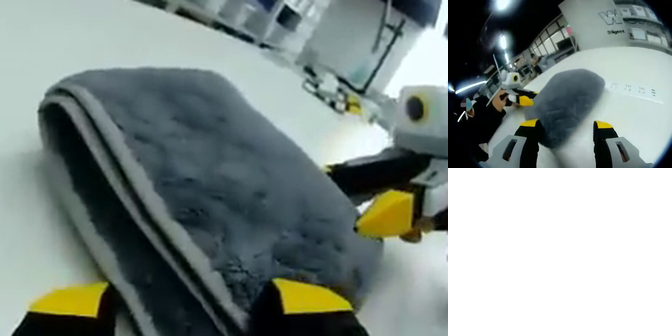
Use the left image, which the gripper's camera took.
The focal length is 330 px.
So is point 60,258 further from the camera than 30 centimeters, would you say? no
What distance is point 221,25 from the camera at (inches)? 145.0
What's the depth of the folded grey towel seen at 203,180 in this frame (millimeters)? 138
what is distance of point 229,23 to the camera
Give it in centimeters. 303.0
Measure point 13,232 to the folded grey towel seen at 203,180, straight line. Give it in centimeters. 8.9
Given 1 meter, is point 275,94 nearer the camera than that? yes
